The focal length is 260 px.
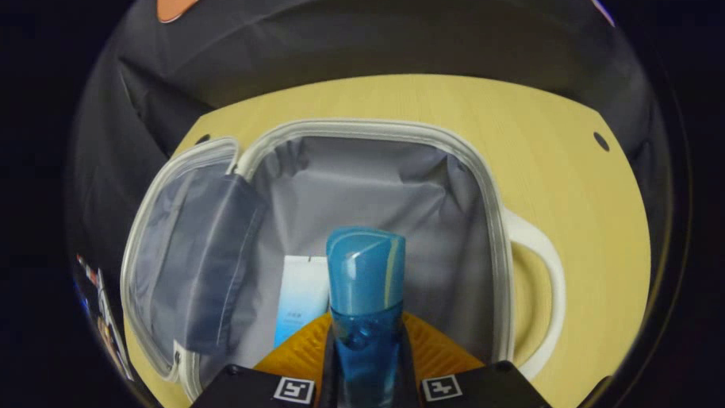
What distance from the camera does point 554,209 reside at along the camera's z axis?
0.262 metres

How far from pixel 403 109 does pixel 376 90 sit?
3.55 inches

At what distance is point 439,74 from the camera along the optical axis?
50.5 centimetres

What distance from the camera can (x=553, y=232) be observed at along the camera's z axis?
0.247 m

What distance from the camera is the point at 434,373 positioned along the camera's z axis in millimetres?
78

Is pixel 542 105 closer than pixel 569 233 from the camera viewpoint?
No

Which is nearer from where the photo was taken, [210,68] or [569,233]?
[569,233]

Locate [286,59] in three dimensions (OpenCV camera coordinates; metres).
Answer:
(-0.172, -0.383, 0.501)

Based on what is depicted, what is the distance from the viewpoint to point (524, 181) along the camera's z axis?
292mm

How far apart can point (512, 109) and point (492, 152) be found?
14.3 cm

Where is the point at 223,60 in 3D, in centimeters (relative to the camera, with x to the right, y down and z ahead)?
(-34.6, -41.9, 49.3)

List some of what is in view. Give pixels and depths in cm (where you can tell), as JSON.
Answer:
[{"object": "blue bottle", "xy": [365, 309], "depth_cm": 10.3}, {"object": "table", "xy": [571, 174], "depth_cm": 28.8}, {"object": "open suitcase", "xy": [492, 230]}, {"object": "suitcase lid", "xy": [190, 269]}, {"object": "white-and-blue tube", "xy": [301, 296]}]

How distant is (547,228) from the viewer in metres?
0.251

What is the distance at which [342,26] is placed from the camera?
16.15 inches

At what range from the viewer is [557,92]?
0.449m

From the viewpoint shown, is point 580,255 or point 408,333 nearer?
point 408,333

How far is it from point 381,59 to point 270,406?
0.612m

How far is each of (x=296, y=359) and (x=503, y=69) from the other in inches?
25.61
